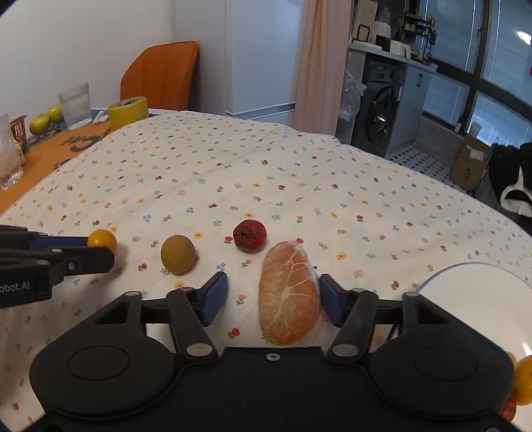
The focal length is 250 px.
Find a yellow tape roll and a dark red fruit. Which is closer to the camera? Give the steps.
Yellow tape roll: pixel (126, 111), depth ≈ 35.0 cm
Dark red fruit: pixel (250, 233), depth ≈ 17.8 cm
Depths: 17.8 < 35.0
Closer to the camera: dark red fruit
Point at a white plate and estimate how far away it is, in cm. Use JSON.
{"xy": [479, 290], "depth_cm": 12.8}
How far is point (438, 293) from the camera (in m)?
0.125
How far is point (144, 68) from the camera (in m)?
0.869
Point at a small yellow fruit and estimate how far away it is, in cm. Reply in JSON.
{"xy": [178, 252], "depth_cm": 15.8}
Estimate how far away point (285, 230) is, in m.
0.205
